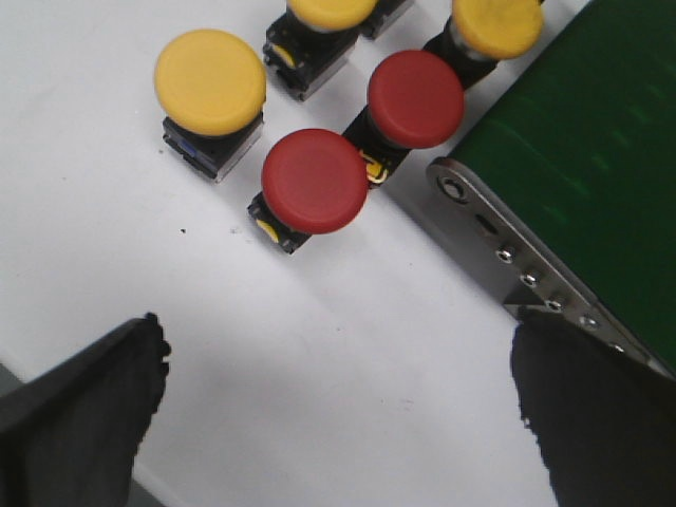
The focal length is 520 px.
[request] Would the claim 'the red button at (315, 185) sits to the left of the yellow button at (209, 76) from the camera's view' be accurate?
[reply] no
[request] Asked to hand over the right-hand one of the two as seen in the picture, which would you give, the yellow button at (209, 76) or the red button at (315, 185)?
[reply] the red button
